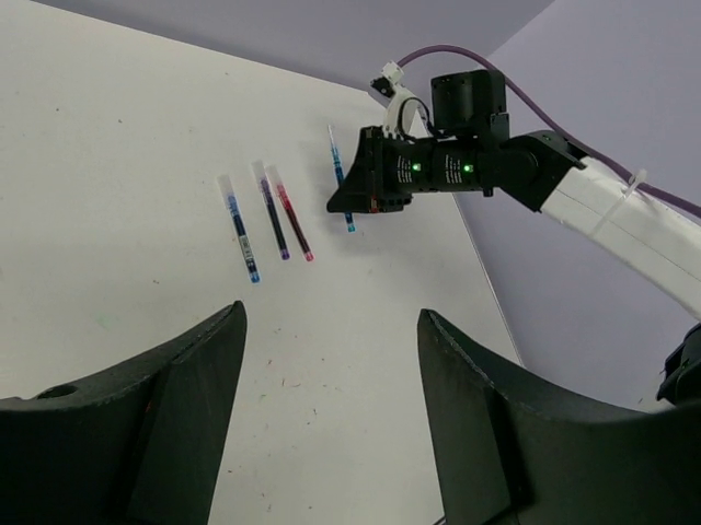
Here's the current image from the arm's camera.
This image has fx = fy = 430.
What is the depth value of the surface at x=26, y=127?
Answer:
about 0.417 meters
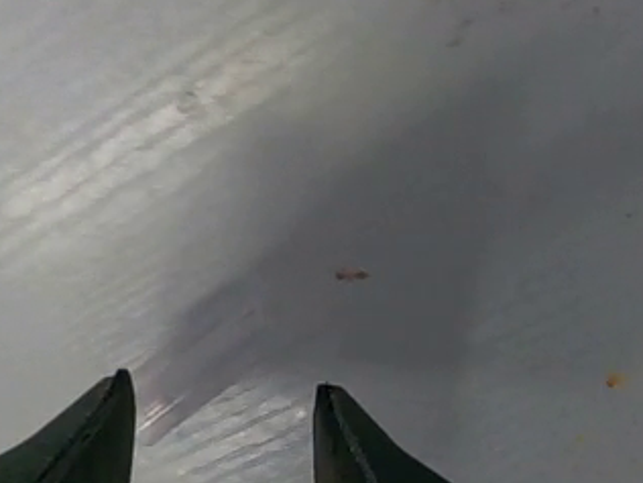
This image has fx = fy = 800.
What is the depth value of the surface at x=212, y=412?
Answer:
about 0.167 meters
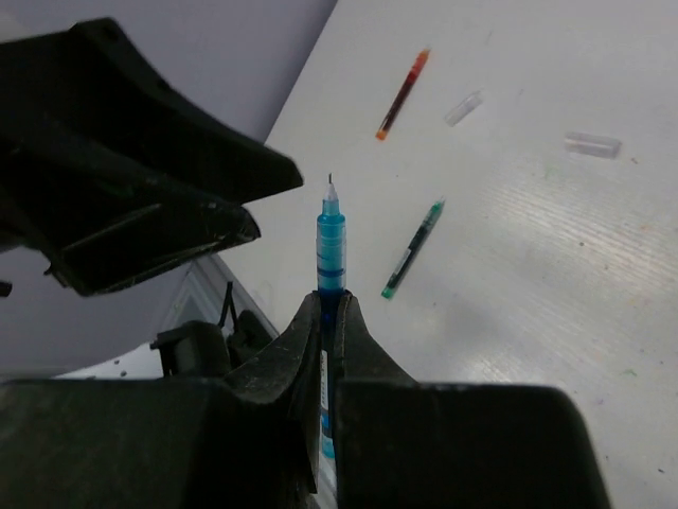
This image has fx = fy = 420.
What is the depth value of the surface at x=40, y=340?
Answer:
about 0.651 meters
